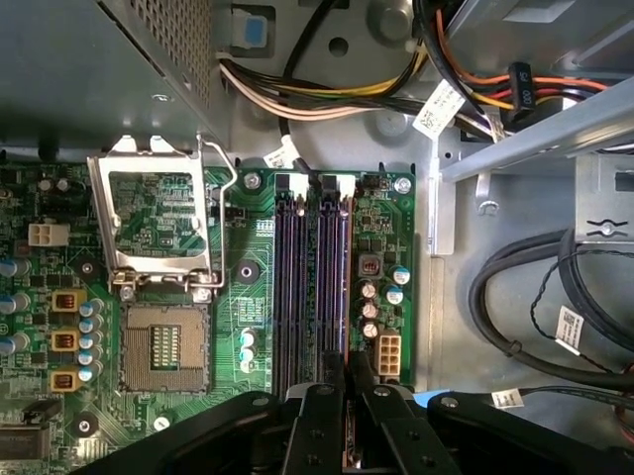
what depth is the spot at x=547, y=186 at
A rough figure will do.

8 in

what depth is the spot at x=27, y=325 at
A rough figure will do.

7 in

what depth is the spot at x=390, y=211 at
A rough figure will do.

7 in

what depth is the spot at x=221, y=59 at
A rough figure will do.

7 in

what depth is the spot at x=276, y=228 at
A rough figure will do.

7 in

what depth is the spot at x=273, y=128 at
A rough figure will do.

8 in

